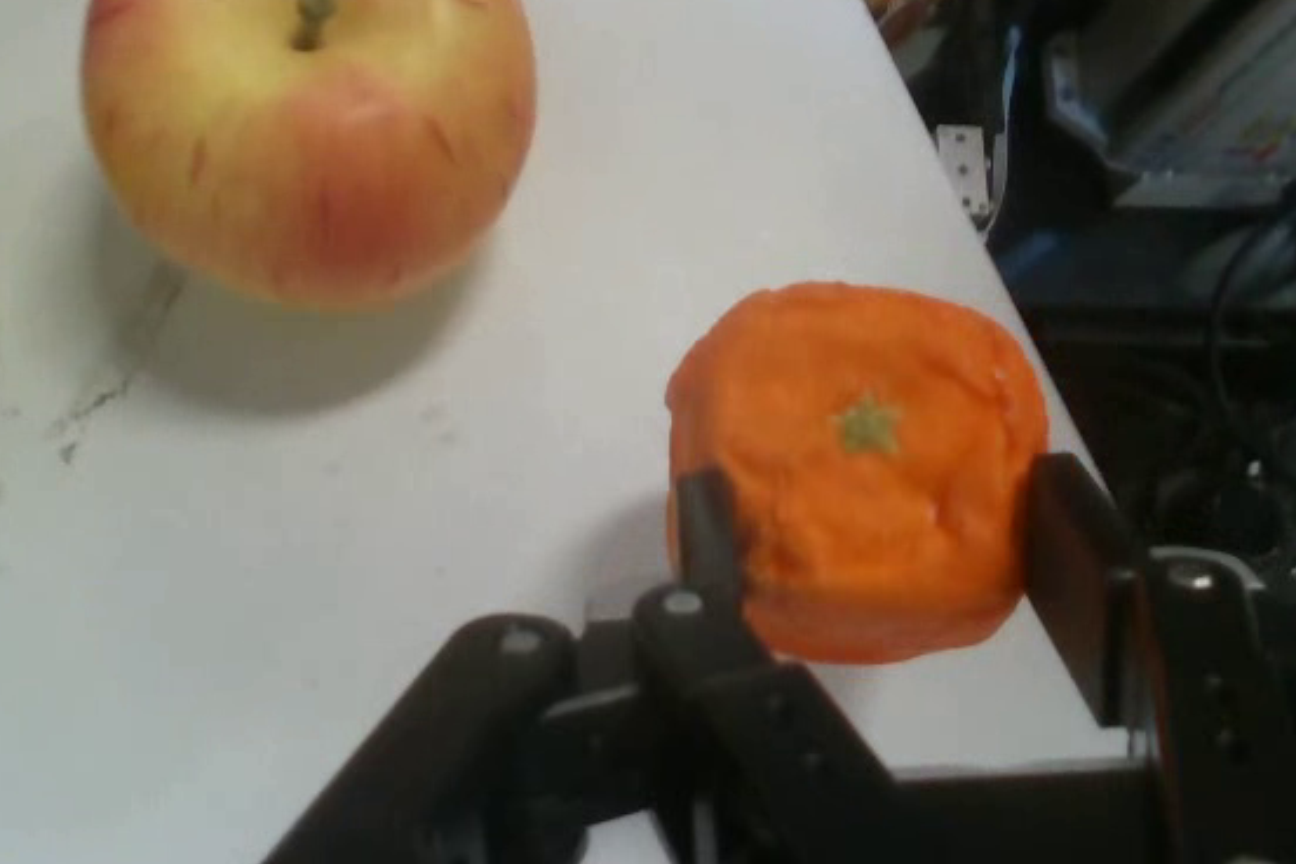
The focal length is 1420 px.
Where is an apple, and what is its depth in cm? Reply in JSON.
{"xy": [308, 62], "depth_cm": 22.6}
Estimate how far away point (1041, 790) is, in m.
0.110
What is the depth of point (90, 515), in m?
0.276
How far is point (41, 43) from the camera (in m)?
0.305
